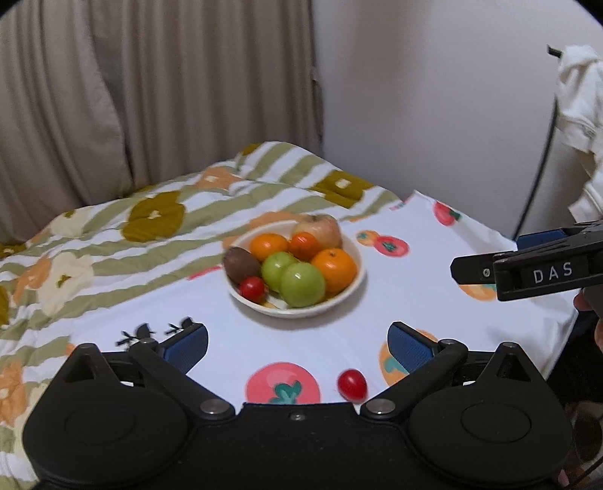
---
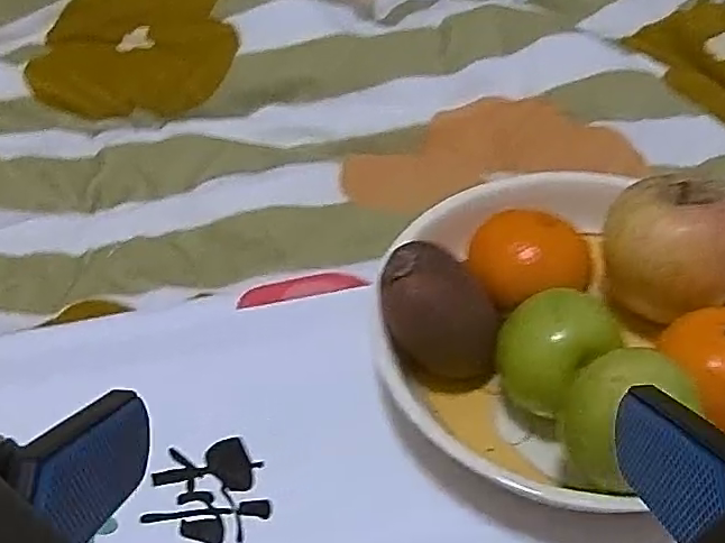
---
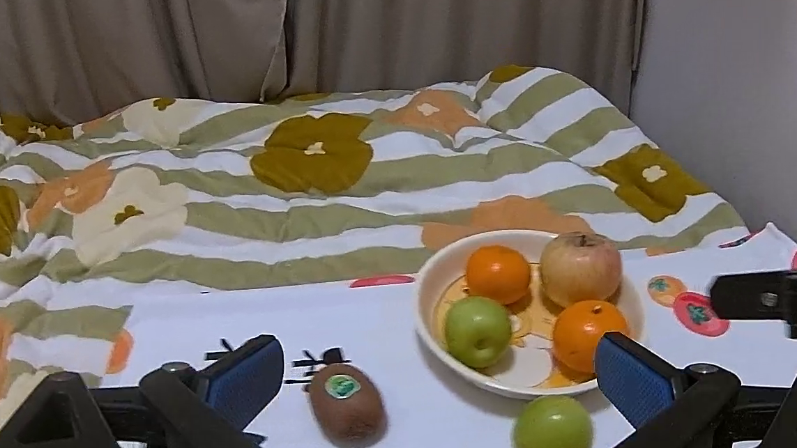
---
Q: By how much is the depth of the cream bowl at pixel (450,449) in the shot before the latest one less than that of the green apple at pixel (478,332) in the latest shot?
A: 7.6 cm
